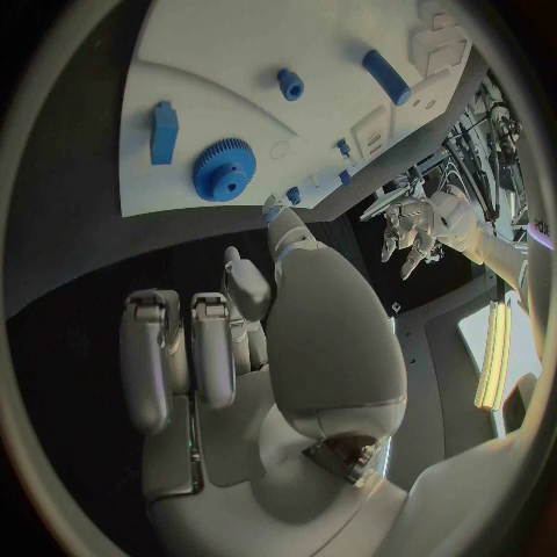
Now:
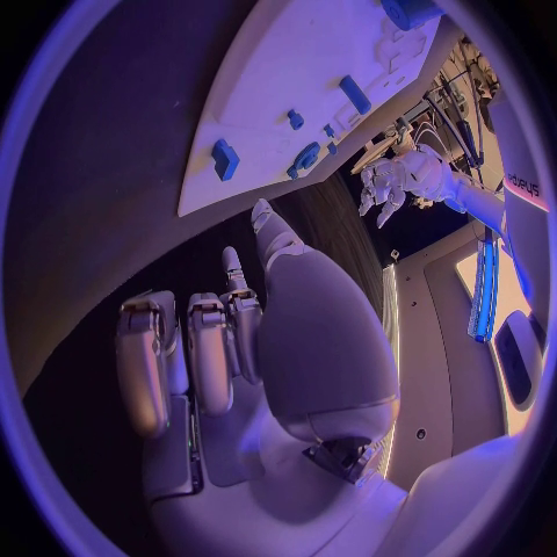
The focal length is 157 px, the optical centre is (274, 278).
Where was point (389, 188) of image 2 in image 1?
[415, 232]
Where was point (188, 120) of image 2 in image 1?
moved
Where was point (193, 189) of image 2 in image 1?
[136, 175]
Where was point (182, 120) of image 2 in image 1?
moved
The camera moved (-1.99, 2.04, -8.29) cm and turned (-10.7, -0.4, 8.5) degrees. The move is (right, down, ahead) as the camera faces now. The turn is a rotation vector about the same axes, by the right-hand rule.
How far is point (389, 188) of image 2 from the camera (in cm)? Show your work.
In image 1: (415, 232)
Lens distortion: too large to triangulate
Depth: about 30.0 cm
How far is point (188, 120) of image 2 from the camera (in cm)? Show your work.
In image 1: it moved, so can't triangulate
Depth: about 8.4 cm
